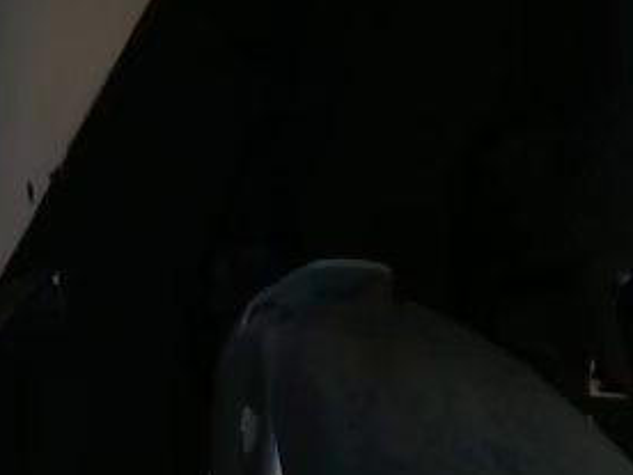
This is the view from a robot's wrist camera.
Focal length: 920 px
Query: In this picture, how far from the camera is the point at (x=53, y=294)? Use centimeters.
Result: Maybe 10.7cm.
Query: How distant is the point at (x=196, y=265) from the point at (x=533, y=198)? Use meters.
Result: ~0.248m
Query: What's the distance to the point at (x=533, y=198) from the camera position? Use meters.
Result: 0.675m, roughly.
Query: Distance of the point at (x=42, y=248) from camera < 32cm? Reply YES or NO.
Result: NO
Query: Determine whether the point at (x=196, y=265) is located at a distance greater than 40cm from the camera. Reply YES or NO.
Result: YES
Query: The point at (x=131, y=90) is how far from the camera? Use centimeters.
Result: That's 59.2cm.
